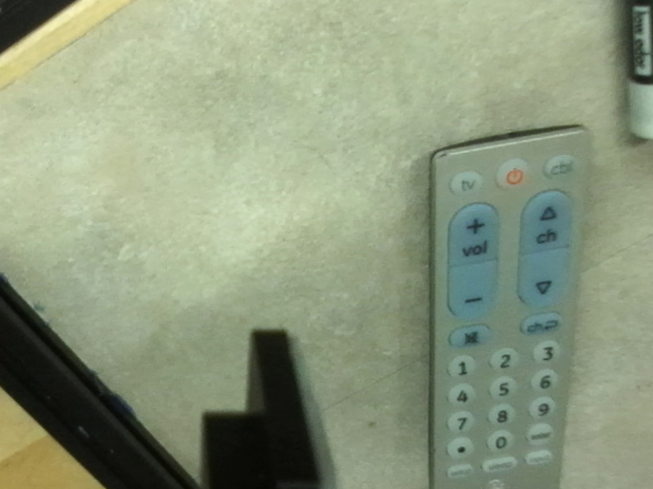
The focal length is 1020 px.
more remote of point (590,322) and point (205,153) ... point (590,322)
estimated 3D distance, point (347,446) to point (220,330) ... 7.9 cm
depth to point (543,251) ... 33.8 cm
